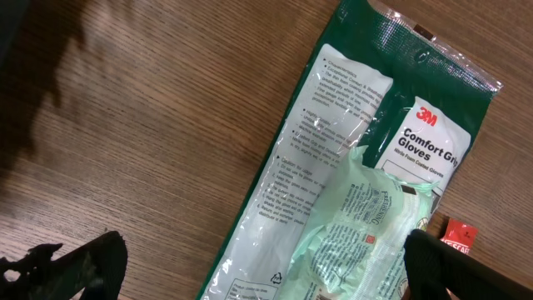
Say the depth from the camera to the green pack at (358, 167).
14.6 centimeters
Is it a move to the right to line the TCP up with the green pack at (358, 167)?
yep
